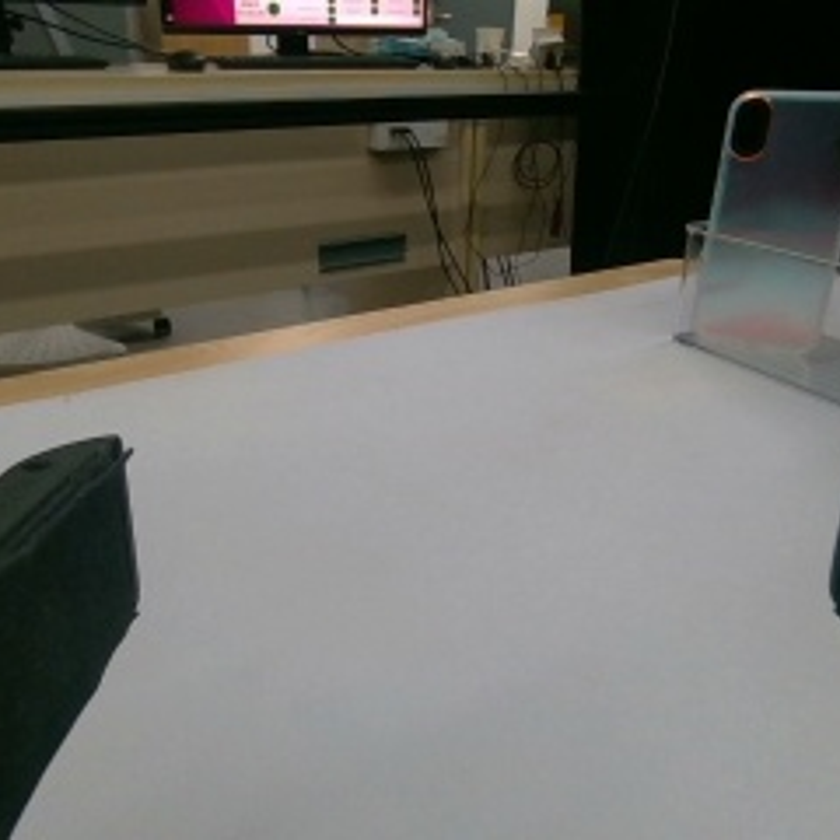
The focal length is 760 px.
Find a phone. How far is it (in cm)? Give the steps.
Pixel: (789, 183)
Endpoints: (752, 348), (805, 91)
Size in the image = √((805 − 752)² + (348 − 91)²) = 262 px
Actual size ≈ 14.4 cm
Depth = focal length × actual size ÷ size in the image = 760 × 14.4 ÷ 262 = 41.8 cm
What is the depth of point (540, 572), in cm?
27.1
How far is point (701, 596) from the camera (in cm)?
26.0
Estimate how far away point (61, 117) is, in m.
0.978
